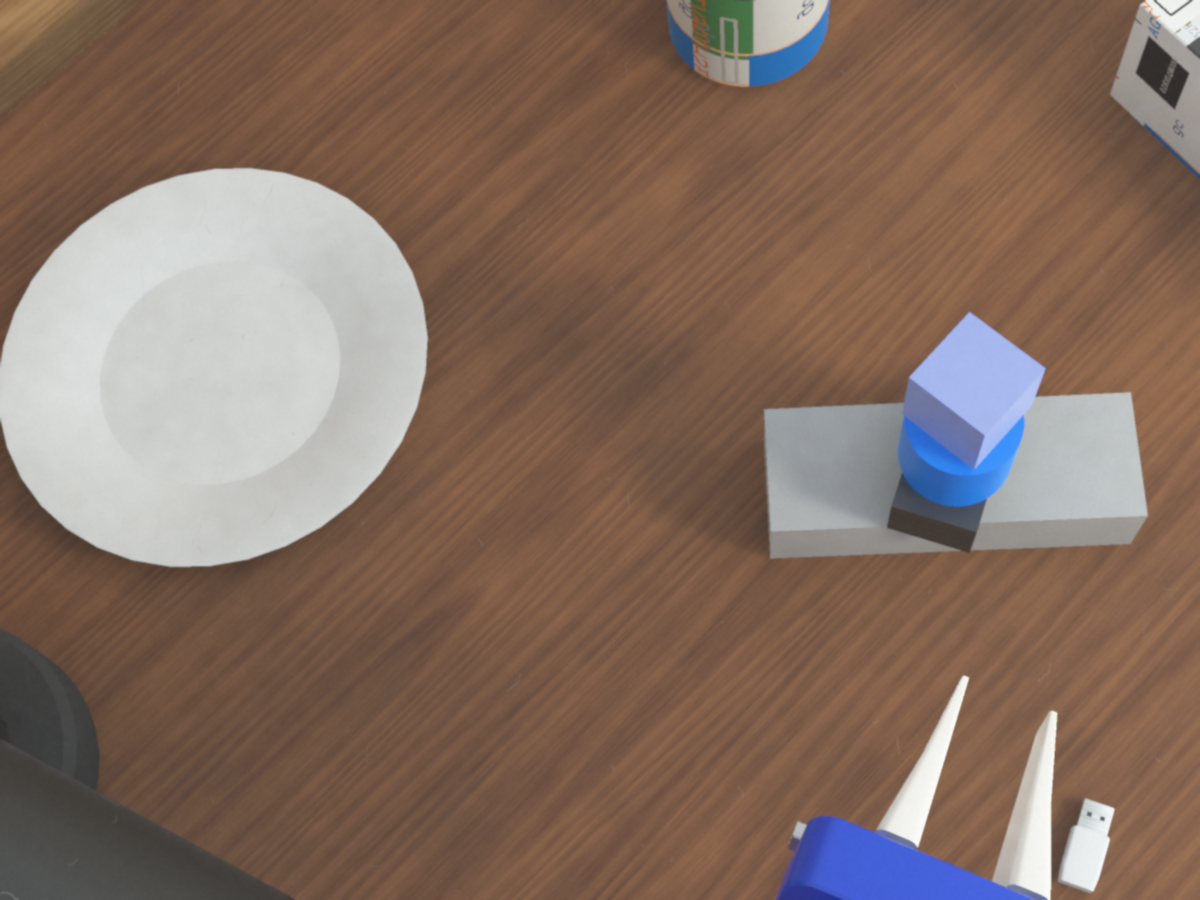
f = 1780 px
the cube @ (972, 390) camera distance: 64.4 centimeters
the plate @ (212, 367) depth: 81.5 centimeters
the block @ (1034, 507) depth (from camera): 72.5 centimeters
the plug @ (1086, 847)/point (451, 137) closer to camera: The plug @ (1086, 847)
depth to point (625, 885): 71.9 centimeters
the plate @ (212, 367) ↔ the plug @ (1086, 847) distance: 43.2 centimeters
